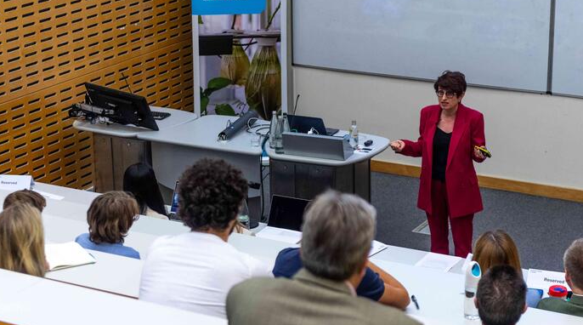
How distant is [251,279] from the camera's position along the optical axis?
2051 millimetres

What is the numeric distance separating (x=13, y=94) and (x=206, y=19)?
230 cm

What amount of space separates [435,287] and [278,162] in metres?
2.62

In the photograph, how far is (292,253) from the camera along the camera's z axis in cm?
287

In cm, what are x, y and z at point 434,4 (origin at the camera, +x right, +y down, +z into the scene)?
(117, -129, 755)

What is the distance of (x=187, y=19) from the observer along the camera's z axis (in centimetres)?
851

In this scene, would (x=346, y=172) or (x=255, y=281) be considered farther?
(x=346, y=172)

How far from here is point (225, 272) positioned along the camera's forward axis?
2.62 m

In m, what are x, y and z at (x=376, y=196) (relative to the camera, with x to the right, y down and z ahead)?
(0.70, 0.27, 7.55)

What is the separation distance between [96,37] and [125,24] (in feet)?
1.30

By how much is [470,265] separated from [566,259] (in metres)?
0.38

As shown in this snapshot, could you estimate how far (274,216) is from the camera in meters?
5.16

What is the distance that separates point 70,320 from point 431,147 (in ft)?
10.7

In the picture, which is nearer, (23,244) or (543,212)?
(23,244)

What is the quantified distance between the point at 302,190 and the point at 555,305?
291 centimetres

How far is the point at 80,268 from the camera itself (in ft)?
12.0

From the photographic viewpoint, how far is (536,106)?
23.8 feet

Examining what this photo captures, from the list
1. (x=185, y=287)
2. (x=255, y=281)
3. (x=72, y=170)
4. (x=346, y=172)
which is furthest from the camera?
(x=72, y=170)

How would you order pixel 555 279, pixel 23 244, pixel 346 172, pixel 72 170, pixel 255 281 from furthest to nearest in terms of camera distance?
pixel 72 170 > pixel 346 172 > pixel 555 279 > pixel 23 244 > pixel 255 281

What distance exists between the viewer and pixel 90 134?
7359 mm

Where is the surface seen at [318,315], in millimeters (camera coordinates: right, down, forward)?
(55, 315, 1905)

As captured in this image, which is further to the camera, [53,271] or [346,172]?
[346,172]

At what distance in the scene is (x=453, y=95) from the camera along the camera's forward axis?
5.40 m
